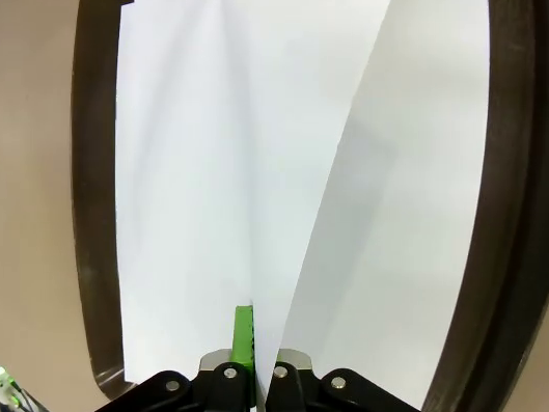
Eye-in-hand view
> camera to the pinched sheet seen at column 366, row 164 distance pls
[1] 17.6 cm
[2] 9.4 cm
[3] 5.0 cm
1
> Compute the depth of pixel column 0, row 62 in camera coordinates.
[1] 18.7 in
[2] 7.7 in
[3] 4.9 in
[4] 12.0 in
4
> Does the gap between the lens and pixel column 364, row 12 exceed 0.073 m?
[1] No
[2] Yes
2
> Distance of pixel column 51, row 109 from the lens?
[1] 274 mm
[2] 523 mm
1
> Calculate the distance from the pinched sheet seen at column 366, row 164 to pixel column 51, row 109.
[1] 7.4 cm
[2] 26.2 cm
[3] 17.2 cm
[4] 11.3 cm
2
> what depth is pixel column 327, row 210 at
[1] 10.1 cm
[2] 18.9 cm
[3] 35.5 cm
2
